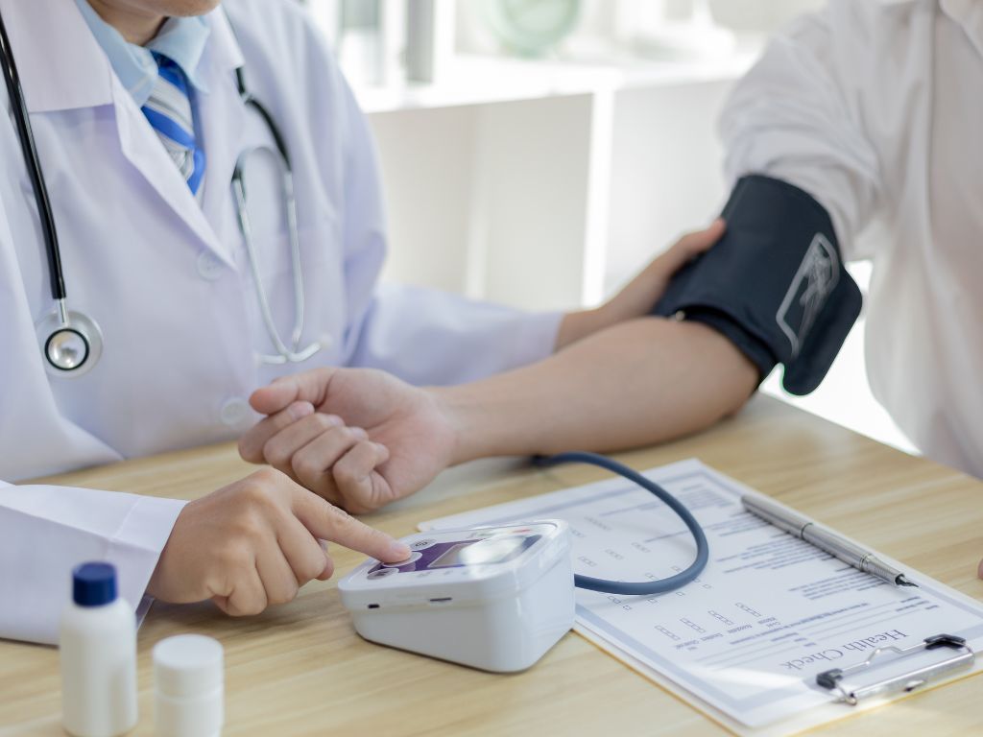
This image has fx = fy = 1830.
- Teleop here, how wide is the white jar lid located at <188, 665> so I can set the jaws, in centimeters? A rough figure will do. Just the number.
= 4
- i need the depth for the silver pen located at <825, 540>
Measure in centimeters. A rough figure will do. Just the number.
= 119
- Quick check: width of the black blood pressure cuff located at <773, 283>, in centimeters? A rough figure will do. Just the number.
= 15
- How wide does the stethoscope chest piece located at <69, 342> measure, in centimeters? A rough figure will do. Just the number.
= 4
